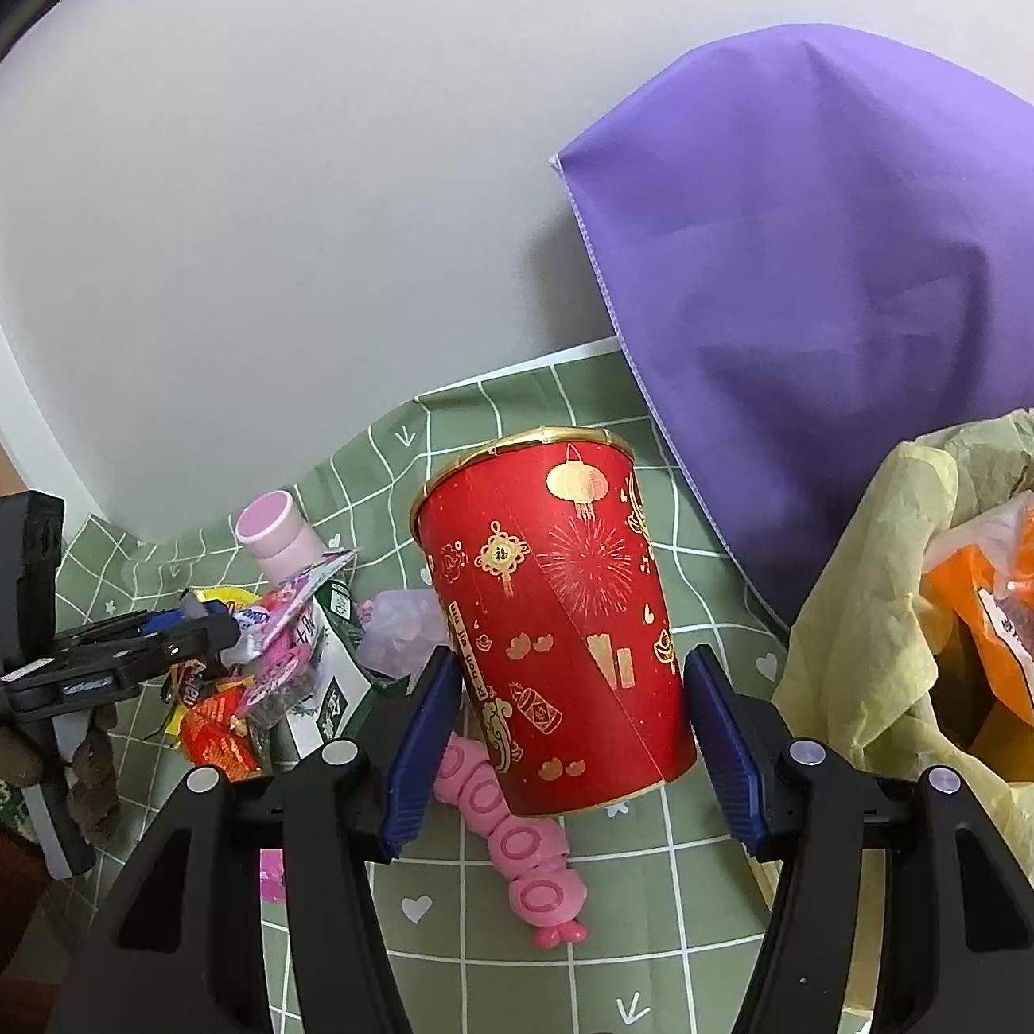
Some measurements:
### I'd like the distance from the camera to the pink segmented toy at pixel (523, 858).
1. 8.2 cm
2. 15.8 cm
2

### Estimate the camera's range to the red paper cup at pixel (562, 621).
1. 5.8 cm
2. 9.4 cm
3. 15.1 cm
2

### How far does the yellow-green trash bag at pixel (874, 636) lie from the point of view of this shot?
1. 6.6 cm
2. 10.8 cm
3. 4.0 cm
2

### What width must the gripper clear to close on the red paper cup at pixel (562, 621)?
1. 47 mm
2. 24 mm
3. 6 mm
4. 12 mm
1

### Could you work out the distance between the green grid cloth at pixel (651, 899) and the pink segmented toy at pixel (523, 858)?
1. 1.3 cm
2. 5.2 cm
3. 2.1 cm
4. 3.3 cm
2

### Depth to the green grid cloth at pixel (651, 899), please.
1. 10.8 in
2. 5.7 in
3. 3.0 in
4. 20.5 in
2

